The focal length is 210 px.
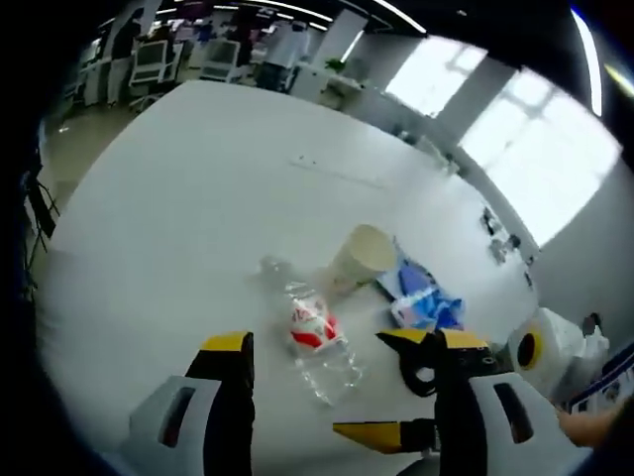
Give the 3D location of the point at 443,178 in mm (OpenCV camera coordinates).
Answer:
(573, -362, 1015)

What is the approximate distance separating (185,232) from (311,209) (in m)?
0.209

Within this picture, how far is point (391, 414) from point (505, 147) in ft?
9.186

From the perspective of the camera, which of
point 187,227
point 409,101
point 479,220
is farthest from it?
point 409,101

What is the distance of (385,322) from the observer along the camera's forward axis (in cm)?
28.7

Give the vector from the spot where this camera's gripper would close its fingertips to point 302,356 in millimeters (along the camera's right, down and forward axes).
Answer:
(-30, 50, 45)

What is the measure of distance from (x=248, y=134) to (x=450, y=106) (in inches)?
124.43

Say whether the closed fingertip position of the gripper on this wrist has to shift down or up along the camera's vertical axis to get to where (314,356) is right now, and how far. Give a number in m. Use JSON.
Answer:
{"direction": "down", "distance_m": 0.049}

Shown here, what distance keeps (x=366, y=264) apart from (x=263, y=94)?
0.800 metres

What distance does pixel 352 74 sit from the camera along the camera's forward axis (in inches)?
157.16

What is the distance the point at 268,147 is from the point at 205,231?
0.270 m

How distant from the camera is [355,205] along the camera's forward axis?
42.6 centimetres

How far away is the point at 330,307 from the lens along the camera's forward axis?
0.261 m

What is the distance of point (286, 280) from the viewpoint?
212 mm

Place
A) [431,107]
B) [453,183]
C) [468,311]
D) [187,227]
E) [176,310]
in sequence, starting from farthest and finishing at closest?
[431,107], [453,183], [468,311], [187,227], [176,310]

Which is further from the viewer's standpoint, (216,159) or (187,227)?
(216,159)

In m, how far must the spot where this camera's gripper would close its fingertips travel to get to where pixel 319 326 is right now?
0.062

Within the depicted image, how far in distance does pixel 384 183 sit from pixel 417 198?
0.136 m

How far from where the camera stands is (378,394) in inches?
8.40

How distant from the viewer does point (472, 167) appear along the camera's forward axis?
2.128 m

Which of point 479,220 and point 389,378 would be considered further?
point 479,220

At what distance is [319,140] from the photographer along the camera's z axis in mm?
550

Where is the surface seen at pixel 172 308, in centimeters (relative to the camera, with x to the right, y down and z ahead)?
(-17.5, 6.7, 16.3)

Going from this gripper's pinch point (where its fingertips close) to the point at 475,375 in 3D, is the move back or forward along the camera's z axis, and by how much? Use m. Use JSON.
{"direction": "back", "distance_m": 0.065}

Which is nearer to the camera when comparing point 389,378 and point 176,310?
point 176,310

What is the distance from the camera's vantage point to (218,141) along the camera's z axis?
352 millimetres

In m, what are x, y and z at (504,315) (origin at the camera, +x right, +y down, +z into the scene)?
(0.553, 0.235, 0.511)
